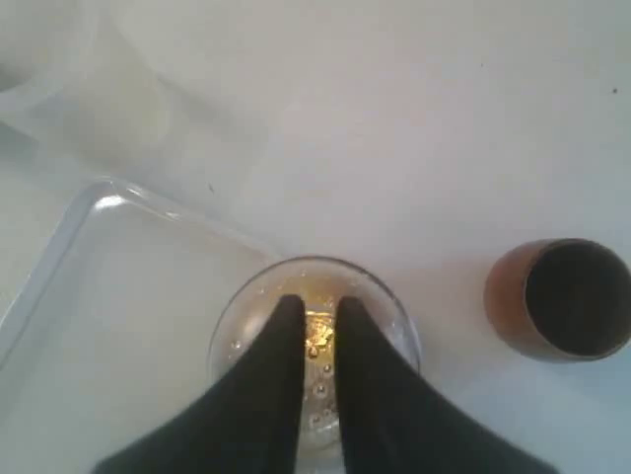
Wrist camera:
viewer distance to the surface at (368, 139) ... 38.3 centimeters
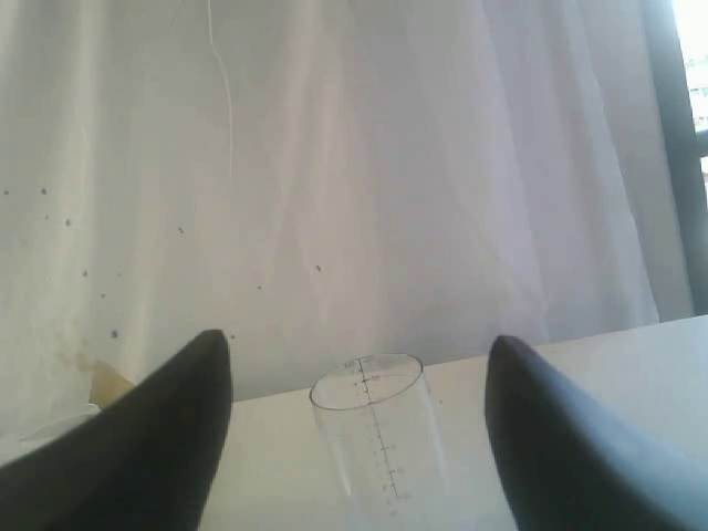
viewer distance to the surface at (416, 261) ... 77.6 centimeters
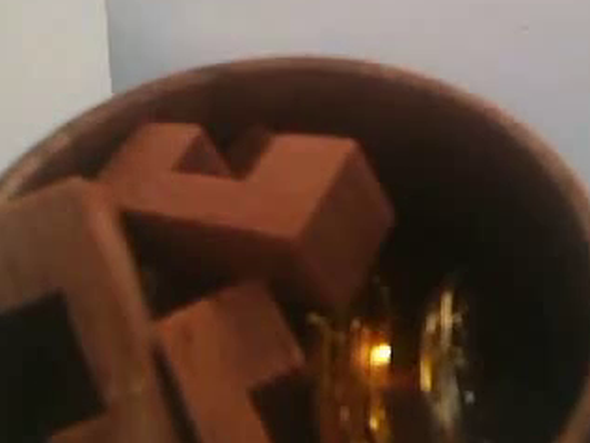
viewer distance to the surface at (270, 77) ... 11.4 centimeters
